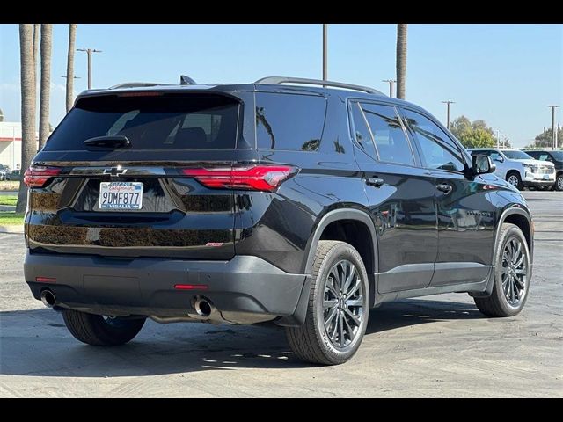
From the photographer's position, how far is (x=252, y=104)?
21.1ft

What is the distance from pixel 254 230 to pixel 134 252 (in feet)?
2.68

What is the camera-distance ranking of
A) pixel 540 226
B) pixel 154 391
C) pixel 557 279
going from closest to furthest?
pixel 154 391 < pixel 557 279 < pixel 540 226

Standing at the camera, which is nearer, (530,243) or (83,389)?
(83,389)

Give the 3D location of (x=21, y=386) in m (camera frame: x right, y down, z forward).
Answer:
(-1.64, 1.11, 6.21)

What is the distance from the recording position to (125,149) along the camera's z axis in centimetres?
649

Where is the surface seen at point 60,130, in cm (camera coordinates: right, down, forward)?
(-156, -57, 695)

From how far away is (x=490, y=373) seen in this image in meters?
6.61

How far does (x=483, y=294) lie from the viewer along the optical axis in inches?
347

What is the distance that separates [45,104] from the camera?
32156mm

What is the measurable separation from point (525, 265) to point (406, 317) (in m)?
1.27

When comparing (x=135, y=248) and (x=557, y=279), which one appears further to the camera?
(x=557, y=279)

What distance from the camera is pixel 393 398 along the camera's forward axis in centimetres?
582

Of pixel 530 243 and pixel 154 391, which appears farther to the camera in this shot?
pixel 530 243

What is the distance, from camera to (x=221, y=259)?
20.0ft

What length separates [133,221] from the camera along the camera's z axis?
248 inches

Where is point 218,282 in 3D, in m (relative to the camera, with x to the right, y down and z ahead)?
(-0.39, 0.44, 6.05)

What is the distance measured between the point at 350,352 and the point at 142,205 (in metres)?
1.85

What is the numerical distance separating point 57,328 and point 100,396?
2.81 metres

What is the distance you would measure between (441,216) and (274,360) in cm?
193

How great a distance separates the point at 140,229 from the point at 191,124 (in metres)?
0.77

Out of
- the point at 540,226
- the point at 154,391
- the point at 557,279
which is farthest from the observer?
the point at 540,226

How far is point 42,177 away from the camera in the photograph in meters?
6.75
